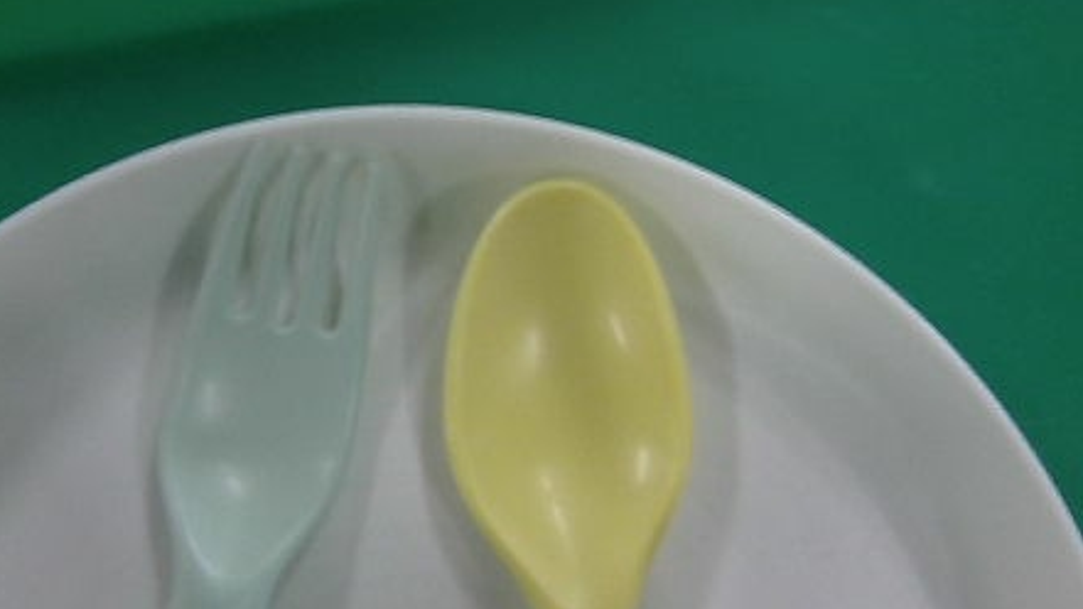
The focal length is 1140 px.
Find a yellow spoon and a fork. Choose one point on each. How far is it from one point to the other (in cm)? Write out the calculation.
Yellow spoon: at (570, 413), depth ≈ 15.4 cm
Fork: at (263, 396), depth ≈ 15.5 cm
Difference in the image plane ≈ 4.2 cm
Depth difference = 15.5 - 15.4 = 0.1 cm
Straight-line distance = √(difference in the image plane² + depth difference²) = √(4.2² + 0.1²) = 4.2 cm
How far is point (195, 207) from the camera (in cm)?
15.4
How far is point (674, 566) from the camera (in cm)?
16.2
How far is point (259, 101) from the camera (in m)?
0.17
